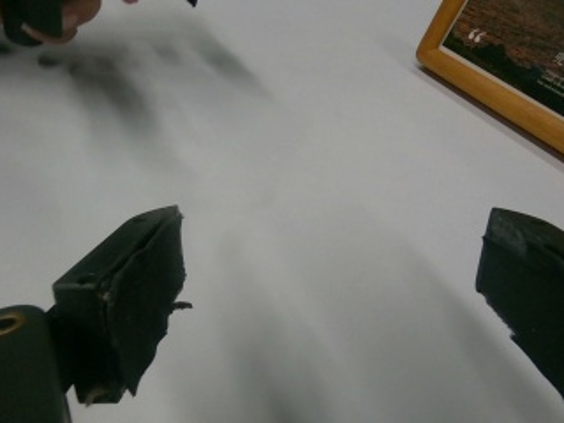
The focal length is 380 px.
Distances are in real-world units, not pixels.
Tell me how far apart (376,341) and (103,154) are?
7.26 inches

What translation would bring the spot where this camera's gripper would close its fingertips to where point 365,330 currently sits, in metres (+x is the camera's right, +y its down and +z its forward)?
(0.023, 0.043, 0.045)

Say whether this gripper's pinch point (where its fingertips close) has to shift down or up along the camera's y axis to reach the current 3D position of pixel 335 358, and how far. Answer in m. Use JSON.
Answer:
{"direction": "down", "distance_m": 0.051}

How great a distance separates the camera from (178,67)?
0.296 metres

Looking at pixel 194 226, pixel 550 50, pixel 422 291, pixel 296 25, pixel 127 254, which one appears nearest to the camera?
pixel 127 254

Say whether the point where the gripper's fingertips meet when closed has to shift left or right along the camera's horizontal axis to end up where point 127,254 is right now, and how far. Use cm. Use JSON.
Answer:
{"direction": "left", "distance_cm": 4.1}

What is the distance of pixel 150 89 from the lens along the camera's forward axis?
10.88 inches

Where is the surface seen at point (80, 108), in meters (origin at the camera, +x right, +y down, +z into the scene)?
(-0.136, -0.070, 0.261)

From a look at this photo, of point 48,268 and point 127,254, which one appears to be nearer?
point 127,254

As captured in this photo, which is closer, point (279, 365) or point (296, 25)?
point (279, 365)

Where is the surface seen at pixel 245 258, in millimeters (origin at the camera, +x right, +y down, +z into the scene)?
(-17, 22, 180)

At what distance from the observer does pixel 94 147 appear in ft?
0.766

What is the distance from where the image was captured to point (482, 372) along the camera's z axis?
145 mm

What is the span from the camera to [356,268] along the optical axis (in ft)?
0.578

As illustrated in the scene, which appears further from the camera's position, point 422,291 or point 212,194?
point 212,194

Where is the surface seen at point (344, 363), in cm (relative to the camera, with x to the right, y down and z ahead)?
(2.4, 5.9, 14.8)

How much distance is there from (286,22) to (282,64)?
0.257ft

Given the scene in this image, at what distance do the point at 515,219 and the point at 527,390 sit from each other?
94 millimetres

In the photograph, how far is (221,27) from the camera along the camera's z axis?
0.343 meters

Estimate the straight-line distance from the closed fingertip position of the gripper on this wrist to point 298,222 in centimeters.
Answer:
8.3

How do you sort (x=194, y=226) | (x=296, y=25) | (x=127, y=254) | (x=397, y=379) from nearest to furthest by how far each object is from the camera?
(x=127, y=254), (x=397, y=379), (x=194, y=226), (x=296, y=25)

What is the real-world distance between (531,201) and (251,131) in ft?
0.547

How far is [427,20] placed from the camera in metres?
0.357

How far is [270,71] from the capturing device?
0.961 feet

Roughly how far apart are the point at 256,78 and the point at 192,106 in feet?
0.182

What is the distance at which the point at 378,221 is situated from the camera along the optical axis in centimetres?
19.5

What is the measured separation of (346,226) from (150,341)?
0.130m
